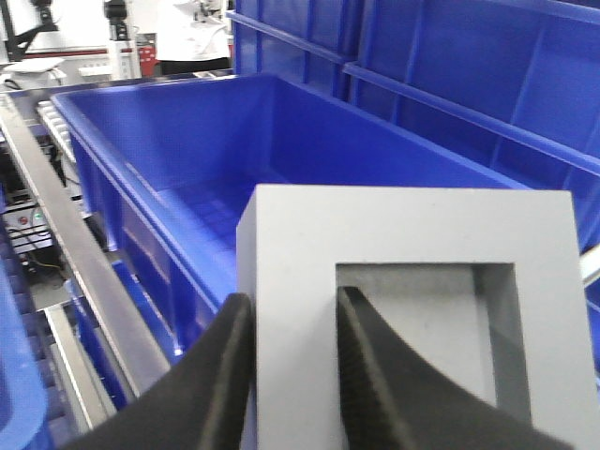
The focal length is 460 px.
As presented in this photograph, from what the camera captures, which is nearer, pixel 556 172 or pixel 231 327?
pixel 231 327

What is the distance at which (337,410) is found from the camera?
10.2 cm

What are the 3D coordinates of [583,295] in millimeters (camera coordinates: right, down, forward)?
(81, 25, 127)

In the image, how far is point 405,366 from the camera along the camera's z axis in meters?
0.082

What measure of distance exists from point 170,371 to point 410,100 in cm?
73.3

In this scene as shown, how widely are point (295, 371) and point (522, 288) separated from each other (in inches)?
2.59

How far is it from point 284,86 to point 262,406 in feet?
2.225

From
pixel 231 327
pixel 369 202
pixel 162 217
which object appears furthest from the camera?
pixel 162 217

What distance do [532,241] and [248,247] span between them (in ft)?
0.254

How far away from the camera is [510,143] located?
0.632 meters

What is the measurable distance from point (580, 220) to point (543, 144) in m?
0.107

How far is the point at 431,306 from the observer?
12.6 centimetres

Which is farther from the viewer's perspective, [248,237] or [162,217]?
[162,217]

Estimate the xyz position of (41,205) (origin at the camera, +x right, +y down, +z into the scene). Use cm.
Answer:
(-33.5, 0.3, 62.9)

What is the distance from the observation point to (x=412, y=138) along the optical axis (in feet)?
1.847

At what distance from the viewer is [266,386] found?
0.100 meters

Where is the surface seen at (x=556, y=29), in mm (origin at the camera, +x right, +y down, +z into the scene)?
(319, -208, 554)

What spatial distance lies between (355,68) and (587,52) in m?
0.368

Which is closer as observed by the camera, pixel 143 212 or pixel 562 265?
pixel 562 265

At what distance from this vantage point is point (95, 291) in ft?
1.619

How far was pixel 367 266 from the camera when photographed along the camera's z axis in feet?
0.404

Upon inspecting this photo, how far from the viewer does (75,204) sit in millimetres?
635

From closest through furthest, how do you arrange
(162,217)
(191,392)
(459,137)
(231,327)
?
(191,392) → (231,327) → (162,217) → (459,137)
